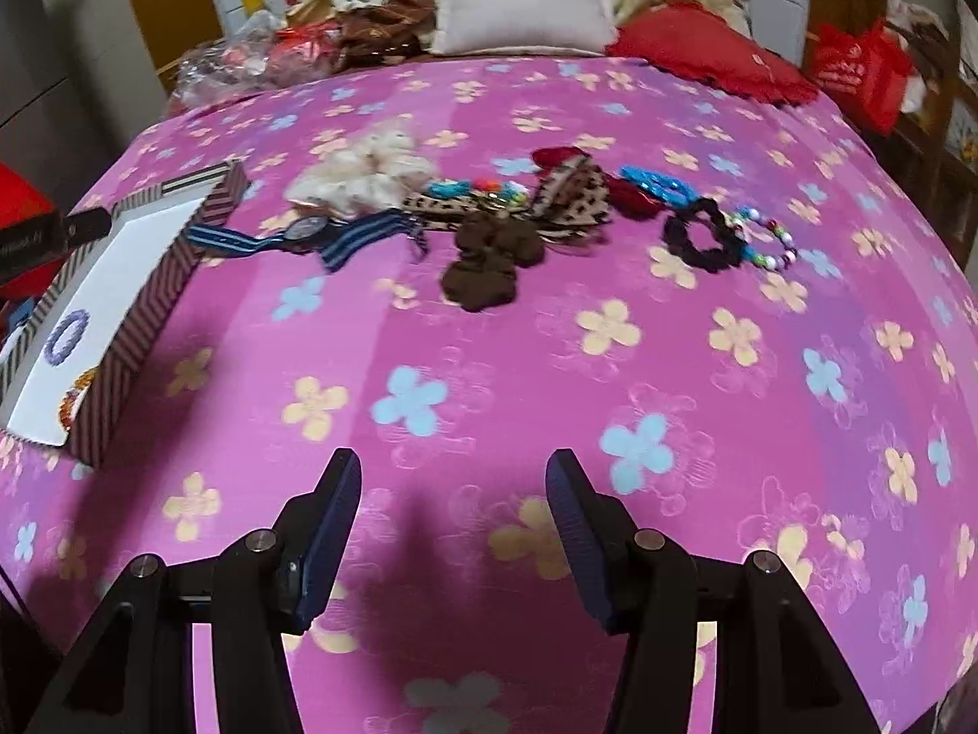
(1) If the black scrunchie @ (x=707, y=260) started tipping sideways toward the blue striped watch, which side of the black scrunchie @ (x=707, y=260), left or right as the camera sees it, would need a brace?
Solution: Left
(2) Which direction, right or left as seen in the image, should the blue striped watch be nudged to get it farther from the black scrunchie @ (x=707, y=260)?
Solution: Left
